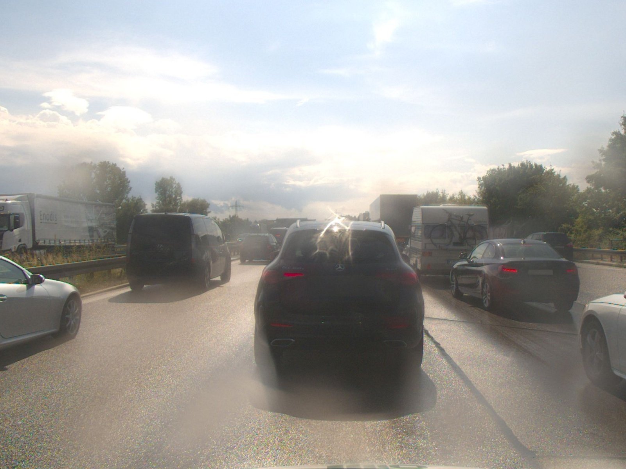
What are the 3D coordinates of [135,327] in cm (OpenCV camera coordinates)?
(-287, 144, 1038)

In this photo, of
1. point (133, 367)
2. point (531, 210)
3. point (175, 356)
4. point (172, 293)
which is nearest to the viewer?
point (133, 367)

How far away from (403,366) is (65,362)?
406 centimetres

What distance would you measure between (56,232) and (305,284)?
38269mm

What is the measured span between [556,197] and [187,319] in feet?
171

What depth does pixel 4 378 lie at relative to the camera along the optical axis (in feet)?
22.4

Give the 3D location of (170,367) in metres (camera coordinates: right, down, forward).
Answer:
(-1.63, 1.45, 7.32)

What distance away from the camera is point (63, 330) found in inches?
350

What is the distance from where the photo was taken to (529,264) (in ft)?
39.3

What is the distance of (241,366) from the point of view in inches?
260

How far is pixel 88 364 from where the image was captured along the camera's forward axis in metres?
7.45

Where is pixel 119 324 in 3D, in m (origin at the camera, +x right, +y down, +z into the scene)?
(-3.26, 1.46, 10.83)

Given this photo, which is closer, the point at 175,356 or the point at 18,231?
the point at 175,356

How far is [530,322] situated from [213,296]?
7739 millimetres

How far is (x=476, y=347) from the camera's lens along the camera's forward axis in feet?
28.2

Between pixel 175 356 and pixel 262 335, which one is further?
pixel 175 356

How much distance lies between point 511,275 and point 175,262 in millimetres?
7980

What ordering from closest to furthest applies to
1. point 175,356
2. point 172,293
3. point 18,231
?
point 175,356 → point 172,293 → point 18,231

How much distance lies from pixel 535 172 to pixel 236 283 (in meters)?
52.0

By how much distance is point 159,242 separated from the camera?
51.3ft

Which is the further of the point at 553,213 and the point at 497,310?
the point at 553,213

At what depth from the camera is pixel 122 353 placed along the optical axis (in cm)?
806

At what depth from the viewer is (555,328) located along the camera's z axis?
10.4 m
